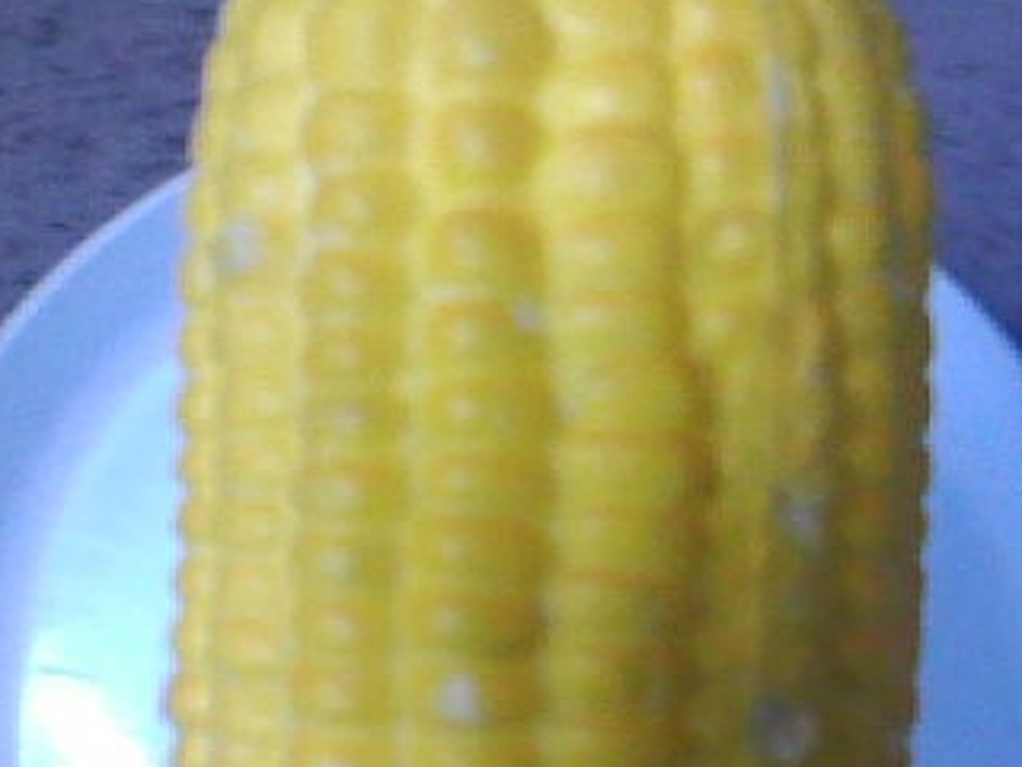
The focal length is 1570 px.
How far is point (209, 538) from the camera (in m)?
0.084
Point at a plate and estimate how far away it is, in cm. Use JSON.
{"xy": [17, 647], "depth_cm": 24.4}
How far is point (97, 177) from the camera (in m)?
0.260
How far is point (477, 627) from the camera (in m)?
0.075
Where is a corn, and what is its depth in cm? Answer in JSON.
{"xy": [557, 273], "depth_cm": 7.6}
